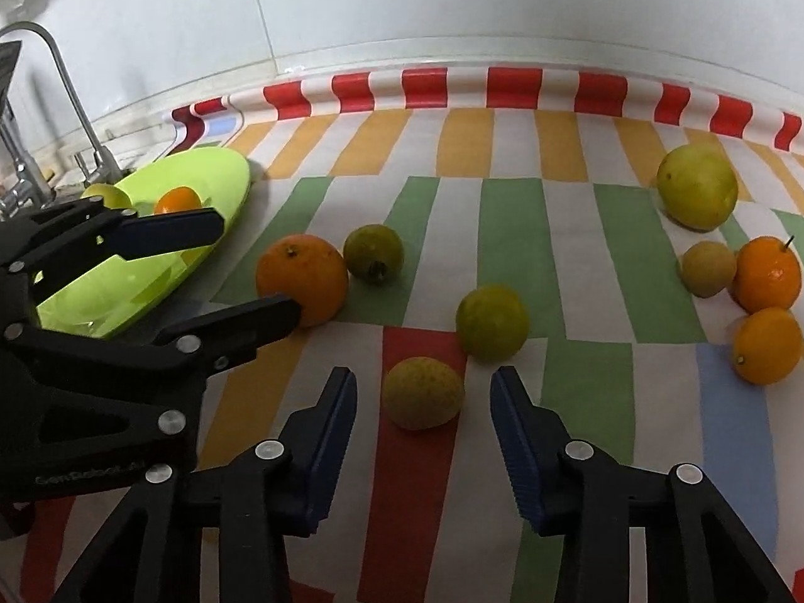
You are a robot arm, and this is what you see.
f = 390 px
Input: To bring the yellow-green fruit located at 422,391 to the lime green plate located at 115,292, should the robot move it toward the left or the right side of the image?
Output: left
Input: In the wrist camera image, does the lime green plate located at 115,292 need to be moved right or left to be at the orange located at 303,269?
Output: right
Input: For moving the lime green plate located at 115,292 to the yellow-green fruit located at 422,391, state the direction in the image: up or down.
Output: down
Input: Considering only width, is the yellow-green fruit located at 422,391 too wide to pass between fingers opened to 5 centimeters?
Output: no
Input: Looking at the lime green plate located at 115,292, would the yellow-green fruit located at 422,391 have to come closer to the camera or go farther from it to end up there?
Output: farther
